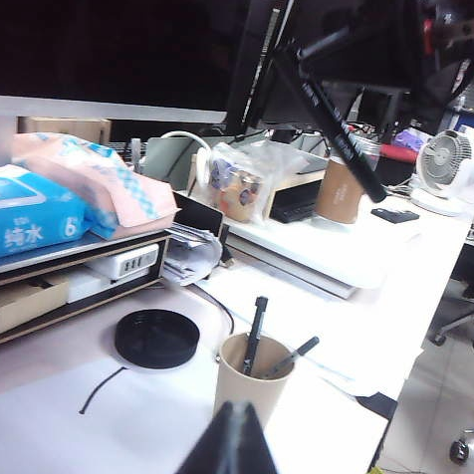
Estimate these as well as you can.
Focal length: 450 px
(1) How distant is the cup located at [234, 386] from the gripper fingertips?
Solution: 32.7 centimetres
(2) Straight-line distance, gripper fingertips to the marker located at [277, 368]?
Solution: 36.2 centimetres
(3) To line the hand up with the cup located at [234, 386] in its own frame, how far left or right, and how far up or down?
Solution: 3.7 centimetres to the left, 23.5 centimetres down
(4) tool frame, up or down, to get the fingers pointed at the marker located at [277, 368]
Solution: down
